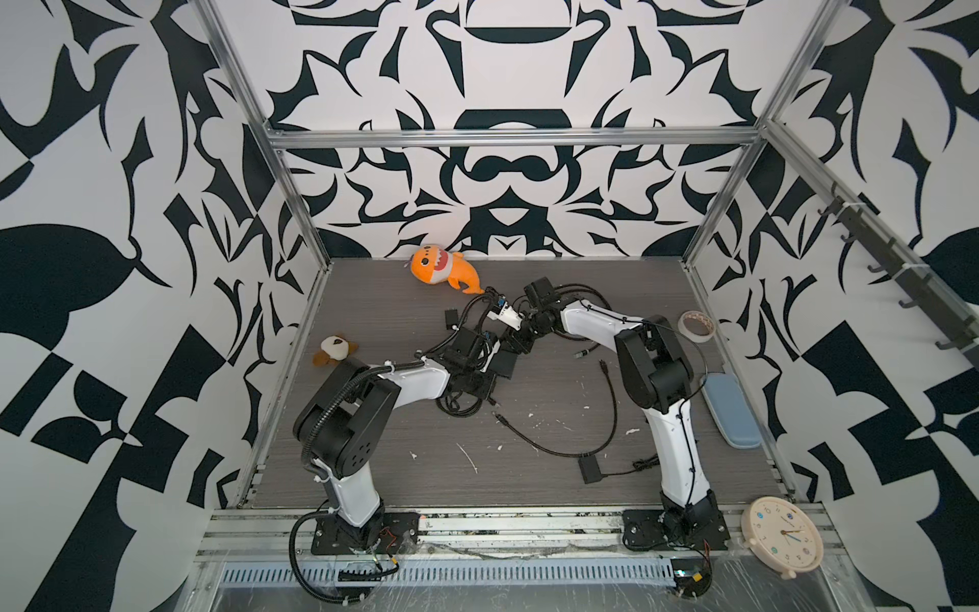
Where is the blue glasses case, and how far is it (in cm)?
(730, 411), 89.9 cm
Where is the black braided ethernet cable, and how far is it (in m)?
(613, 416), 0.916 m
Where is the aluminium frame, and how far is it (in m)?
(275, 140), 0.954 m
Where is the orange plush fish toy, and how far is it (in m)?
(429, 264), 1.109 m
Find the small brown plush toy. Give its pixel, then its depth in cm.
(334, 348), 99.8 cm
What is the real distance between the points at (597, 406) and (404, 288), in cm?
64.6
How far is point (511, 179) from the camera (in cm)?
107.7
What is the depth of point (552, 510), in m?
0.789
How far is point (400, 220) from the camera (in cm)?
118.0
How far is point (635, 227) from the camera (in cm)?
120.6
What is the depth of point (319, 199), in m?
1.116
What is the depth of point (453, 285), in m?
1.143
